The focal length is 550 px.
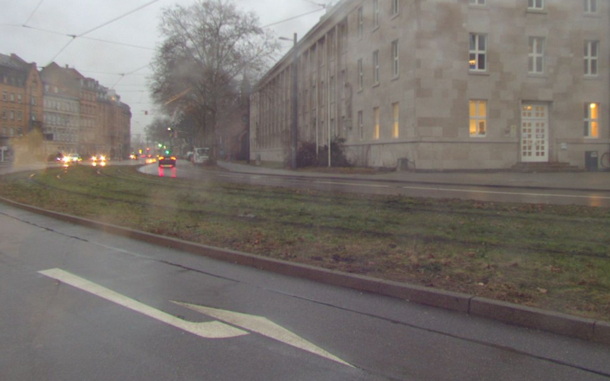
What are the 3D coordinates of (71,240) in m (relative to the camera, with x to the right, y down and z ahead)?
(-3.94, 0.81, 9.58)

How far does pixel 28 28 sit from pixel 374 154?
21.4m

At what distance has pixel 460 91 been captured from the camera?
2913 centimetres

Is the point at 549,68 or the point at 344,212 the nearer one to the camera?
the point at 344,212

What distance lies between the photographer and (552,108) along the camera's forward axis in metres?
30.5

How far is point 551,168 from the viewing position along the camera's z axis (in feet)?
95.7

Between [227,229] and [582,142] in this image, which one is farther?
[582,142]

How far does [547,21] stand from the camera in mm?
30078

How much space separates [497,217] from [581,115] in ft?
75.3

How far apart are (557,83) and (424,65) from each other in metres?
8.04

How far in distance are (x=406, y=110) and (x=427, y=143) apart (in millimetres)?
2325

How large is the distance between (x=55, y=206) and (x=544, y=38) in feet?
87.3

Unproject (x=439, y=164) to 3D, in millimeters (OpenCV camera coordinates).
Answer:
(7078, -1319, 29095)

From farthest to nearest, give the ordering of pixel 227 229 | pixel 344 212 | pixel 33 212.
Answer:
pixel 33 212, pixel 344 212, pixel 227 229

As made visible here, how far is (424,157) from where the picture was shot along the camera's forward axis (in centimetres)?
2886

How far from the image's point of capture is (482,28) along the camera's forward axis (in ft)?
96.0

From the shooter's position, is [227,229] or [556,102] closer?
[227,229]

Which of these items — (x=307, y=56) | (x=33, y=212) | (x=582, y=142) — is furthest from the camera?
(x=307, y=56)

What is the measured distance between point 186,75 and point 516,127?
103 ft

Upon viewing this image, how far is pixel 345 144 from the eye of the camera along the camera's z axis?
41.1 meters

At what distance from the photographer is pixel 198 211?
44.1 ft

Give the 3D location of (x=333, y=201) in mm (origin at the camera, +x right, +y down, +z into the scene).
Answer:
(827, 304, 15820)

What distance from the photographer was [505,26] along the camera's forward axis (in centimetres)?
2951
